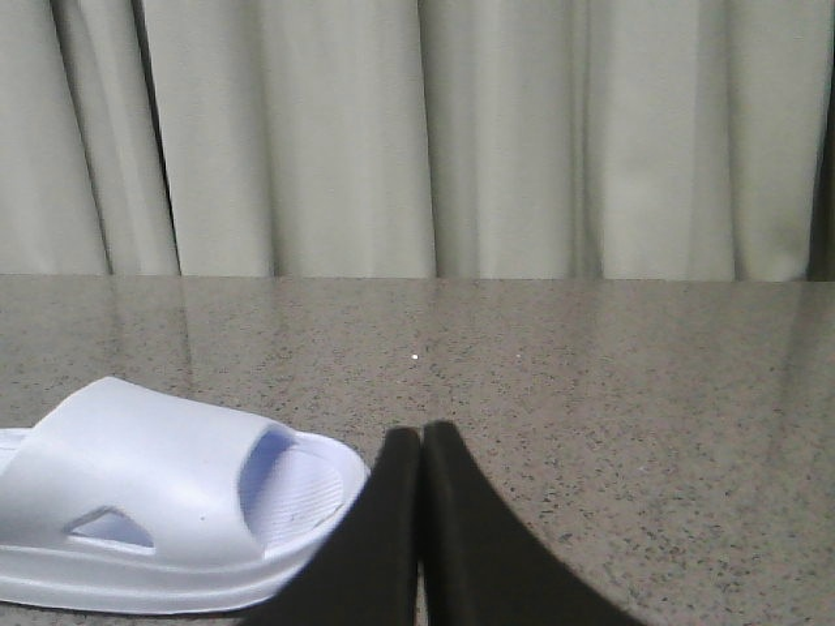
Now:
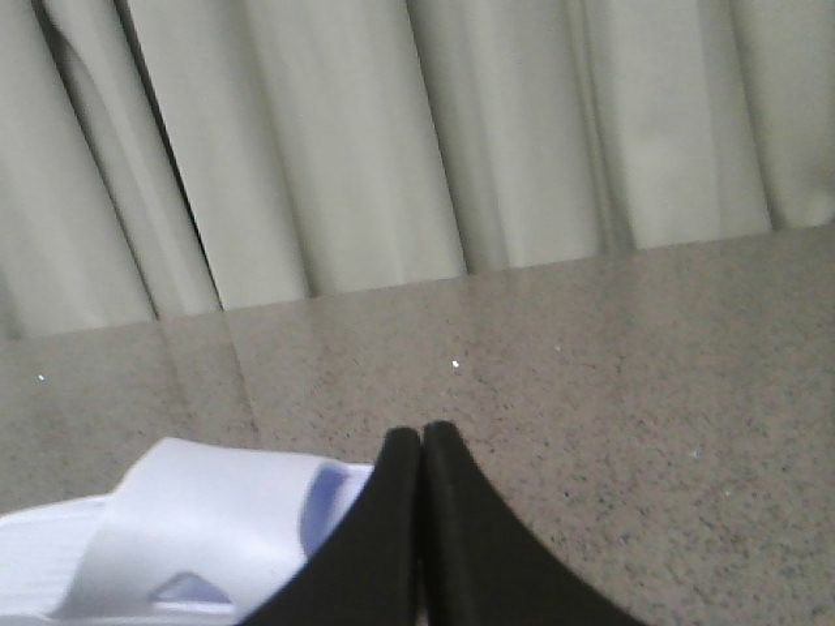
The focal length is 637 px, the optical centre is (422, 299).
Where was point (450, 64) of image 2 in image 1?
[452, 68]
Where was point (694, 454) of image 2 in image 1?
[642, 469]
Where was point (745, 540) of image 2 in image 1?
[684, 553]
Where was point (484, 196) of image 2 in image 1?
[465, 203]
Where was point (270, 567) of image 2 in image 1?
[202, 515]
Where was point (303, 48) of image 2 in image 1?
[308, 26]
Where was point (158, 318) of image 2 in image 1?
[112, 273]
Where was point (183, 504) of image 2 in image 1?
[117, 437]
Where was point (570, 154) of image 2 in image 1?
[555, 176]
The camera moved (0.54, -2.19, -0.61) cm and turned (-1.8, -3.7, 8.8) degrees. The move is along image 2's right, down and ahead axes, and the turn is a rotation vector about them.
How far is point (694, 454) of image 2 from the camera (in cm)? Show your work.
Same point in image 1: (642, 469)
Lens distortion: small
With the camera's turn undone = (642, 469) rotated by (1.8, 3.7, -8.8) degrees = (710, 413)
Parallax in y = 413 - 454 = -41 px
Pixels from centre = 413 - 299 = 114 px
Depth = (focal length * move down - pixels from centre * move ahead) / parallax = (637 * (-2.19) - 114 * (-0.61)) / (-41) = (-1395.03 - (-69.54)) / (-41) = -1325.49 / (-41) = 32.3 cm
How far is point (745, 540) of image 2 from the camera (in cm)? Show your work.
Same point in image 1: (684, 553)
Lens distortion: small
With the camera's turn undone = (684, 553) rotated by (1.8, 3.7, -8.8) degrees = (766, 491)
Parallax in y = 491 - 540 = -49 px
Pixels from centre = 491 - 299 = 192 px
Depth = (focal length * move down - pixels from centre * move ahead) / parallax = (637 * (-2.19) - 192 * (-0.61)) / (-49) = (-1395.03 - (-117.12)) / (-49) = -1277.91 / (-49) = 26.1 cm
